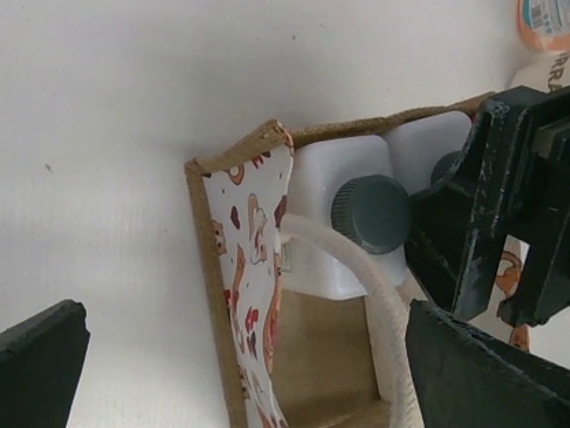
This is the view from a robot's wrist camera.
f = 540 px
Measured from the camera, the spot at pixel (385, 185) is 9 inches away.
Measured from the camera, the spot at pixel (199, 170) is 15 inches away.
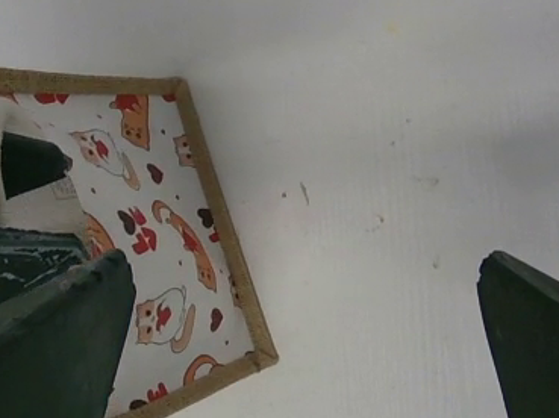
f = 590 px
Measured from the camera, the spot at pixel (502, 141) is 12 inches away.
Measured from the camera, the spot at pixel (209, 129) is 17 inches away.
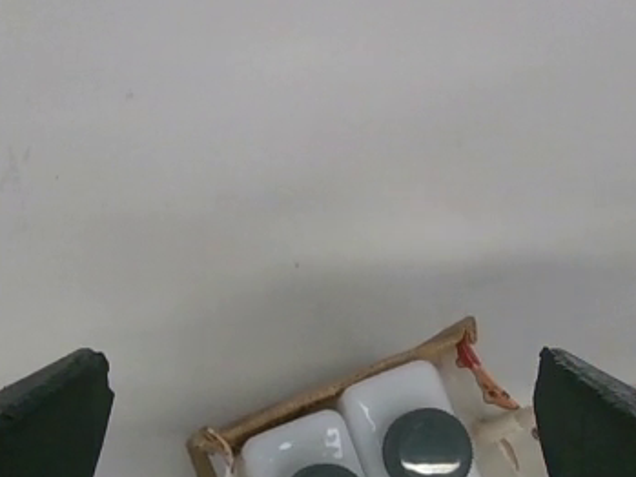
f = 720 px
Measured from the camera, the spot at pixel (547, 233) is 21 inches away.
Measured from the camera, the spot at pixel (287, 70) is 21 inches away.
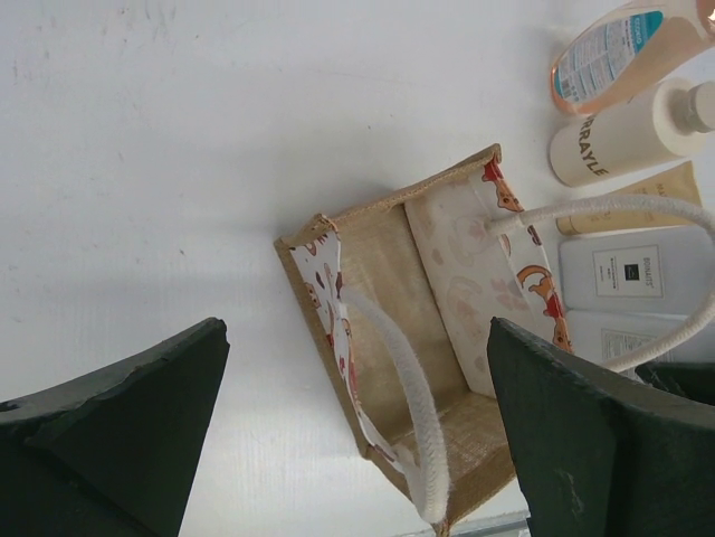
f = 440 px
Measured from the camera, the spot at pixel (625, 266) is 16 inches away.
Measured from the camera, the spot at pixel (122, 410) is 3 inches away.
